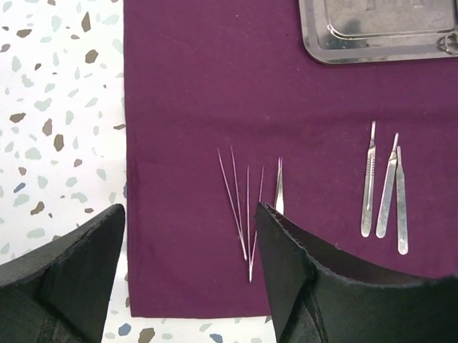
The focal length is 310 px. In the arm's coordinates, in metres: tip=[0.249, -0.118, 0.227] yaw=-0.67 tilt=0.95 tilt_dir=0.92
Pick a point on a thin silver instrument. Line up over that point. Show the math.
Thin silver instrument: pixel (366, 218)
Where the gripper would land: (202, 198)
Error right in the picture: about 0.190 m
Error up in the picture: about -0.022 m
Picture right, in the arm's axes = (cos(yaw), sin(yaw)) = (cos(-0.67), sin(-0.67)) = (0.784, -0.621)
Picture up, in the arm's axes = (-sin(yaw), cos(yaw)) = (0.621, 0.784)
Move = error right * picture right + error up * picture up = 0.190 * (0.784, -0.621) + (-0.022) * (0.621, 0.784) = (0.135, -0.135) m
New position = tip + move = (0.249, -0.118) + (0.135, -0.135) = (0.384, -0.253) m
Distance to move = sqrt(0.135^2 + (-0.135)^2) = 0.191 m
Already lined up (within 0.02 m)? 0.191 >= 0.02, so no
